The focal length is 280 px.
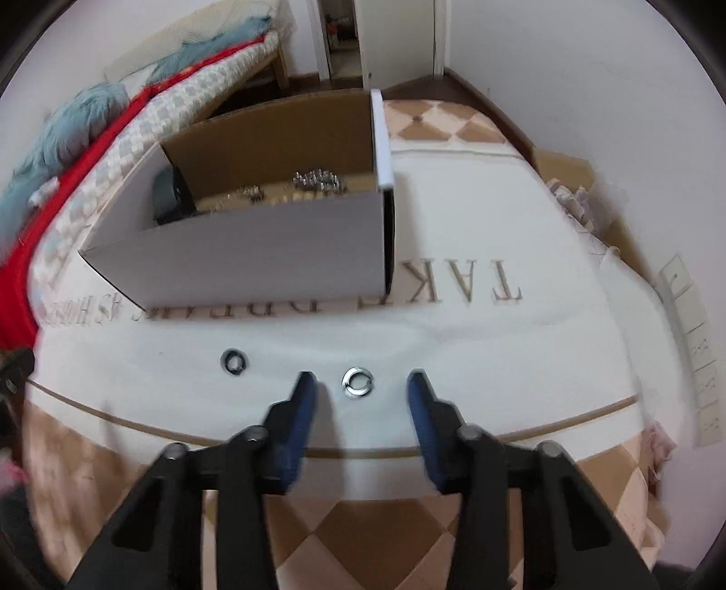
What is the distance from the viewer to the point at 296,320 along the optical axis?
0.486 feet

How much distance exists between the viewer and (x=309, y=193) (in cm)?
19.4

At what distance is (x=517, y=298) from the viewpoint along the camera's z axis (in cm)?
14.4

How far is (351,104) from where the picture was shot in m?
0.15

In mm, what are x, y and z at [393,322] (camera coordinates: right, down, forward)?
(17, 7, 143)

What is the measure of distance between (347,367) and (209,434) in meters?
0.08

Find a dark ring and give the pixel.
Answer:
(234, 361)

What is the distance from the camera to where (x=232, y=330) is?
14.8cm

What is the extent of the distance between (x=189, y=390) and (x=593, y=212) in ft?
2.95

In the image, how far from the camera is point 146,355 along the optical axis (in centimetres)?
14.4

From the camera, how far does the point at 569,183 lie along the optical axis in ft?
1.77

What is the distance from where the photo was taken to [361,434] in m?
0.12

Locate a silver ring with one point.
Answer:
[357,382]

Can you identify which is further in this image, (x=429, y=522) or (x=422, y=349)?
(x=422, y=349)

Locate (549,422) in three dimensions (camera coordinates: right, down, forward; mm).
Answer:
(95, 58, 110)

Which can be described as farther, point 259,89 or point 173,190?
point 259,89

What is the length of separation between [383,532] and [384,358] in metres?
0.09

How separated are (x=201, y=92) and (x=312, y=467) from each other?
98.1 centimetres

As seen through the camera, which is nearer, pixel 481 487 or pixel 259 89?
pixel 481 487
